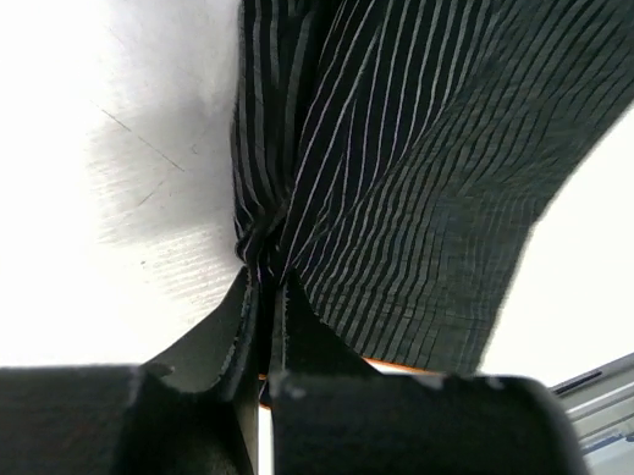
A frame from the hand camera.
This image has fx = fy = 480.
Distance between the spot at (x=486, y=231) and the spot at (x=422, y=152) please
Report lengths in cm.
Roughly 5.9 cm in a straight line.
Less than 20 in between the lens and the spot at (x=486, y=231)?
Yes.
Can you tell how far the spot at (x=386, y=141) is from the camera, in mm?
About 181 mm.
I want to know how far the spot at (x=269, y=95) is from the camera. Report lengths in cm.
Roughly 15.5 cm.
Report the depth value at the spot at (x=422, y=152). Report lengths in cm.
Looks like 19.0 cm.
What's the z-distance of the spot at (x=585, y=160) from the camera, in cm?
It's about 22.4 cm away.
